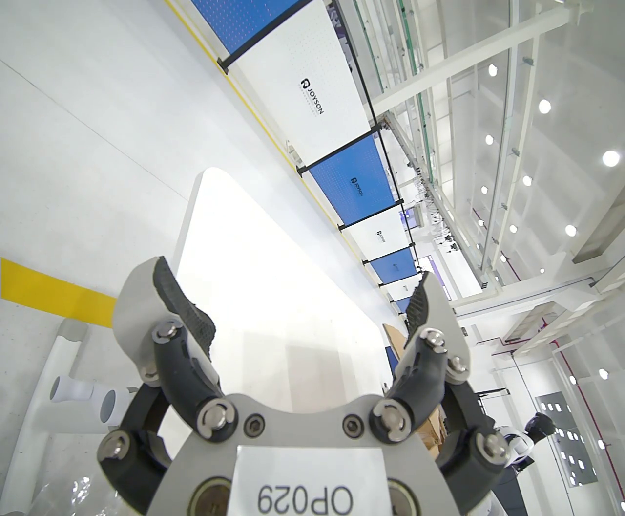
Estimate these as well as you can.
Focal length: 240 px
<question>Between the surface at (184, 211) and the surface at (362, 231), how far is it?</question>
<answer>11 feet.</answer>
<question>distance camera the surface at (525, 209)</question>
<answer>17 feet.</answer>
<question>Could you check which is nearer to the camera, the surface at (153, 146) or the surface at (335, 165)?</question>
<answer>The surface at (153, 146).</answer>
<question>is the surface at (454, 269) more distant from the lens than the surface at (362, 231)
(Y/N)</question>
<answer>Y.</answer>
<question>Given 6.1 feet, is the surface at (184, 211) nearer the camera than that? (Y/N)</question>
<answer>Y.</answer>
